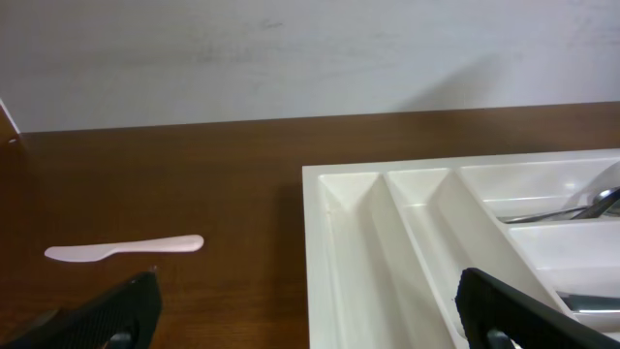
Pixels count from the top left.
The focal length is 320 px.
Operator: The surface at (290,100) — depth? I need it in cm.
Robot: About 60.0 centimeters
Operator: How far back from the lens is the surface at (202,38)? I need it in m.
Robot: About 0.539 meters
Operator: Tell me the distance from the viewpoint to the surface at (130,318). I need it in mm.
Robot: About 80 millimeters
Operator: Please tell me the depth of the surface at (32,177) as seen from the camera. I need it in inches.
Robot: About 18.6 inches
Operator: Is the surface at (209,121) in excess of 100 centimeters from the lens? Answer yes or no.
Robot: No
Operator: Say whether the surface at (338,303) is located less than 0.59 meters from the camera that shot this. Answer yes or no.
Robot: Yes
